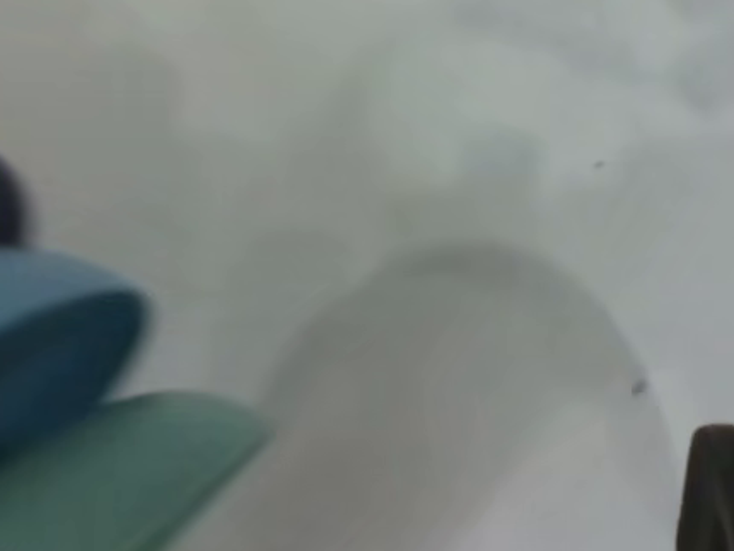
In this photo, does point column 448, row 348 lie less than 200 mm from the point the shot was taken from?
no

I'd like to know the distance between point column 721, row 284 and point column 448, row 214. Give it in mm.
~111 mm

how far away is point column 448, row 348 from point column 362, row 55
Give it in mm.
That's roughly 110 mm.

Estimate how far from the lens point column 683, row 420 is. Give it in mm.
380 mm or so.

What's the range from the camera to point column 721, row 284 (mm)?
Maybe 396 mm.

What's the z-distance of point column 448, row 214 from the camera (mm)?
Somewhere near 373 mm.

